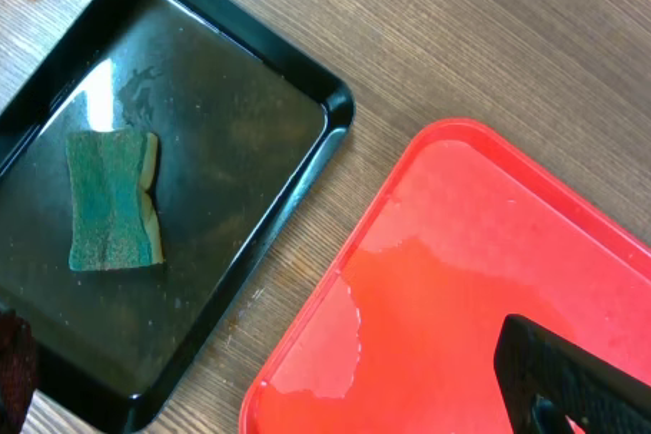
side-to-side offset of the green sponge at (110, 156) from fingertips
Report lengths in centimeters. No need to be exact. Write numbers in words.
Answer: left: ten centimetres
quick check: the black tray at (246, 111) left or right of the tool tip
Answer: left
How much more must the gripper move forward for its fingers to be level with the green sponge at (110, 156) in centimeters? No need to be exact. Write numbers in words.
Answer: twenty-one centimetres
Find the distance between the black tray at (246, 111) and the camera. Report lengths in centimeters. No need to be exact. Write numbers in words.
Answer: thirty-four centimetres
